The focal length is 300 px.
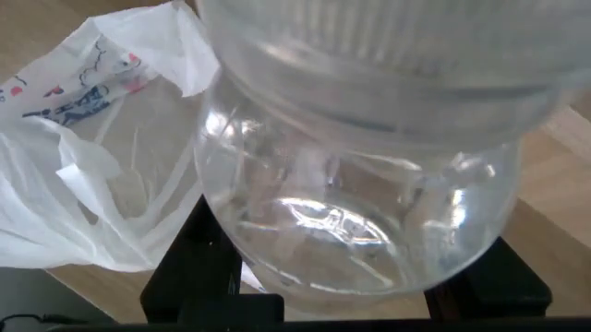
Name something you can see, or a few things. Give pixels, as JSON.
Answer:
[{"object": "bag", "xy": [102, 175]}]

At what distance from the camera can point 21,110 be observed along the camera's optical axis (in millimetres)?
288

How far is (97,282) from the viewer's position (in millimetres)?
320

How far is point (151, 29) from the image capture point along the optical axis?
327 mm

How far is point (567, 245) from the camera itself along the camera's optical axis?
526 mm

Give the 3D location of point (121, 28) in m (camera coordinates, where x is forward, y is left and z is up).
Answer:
(0.341, 0.199, 0.156)

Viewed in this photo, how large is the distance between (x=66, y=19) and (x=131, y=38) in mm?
141

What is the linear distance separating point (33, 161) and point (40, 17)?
274 millimetres

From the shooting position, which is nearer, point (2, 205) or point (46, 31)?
point (2, 205)

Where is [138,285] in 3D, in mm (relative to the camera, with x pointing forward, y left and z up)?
(332, 173, -135)

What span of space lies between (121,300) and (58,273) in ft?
0.228

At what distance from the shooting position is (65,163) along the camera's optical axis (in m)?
0.252

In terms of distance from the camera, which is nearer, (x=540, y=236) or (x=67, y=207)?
(x=67, y=207)

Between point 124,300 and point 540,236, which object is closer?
point 124,300

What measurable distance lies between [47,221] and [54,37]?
27.7 cm

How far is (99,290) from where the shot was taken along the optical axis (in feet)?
1.044

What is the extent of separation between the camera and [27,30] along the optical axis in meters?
0.384

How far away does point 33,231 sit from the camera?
0.248 m
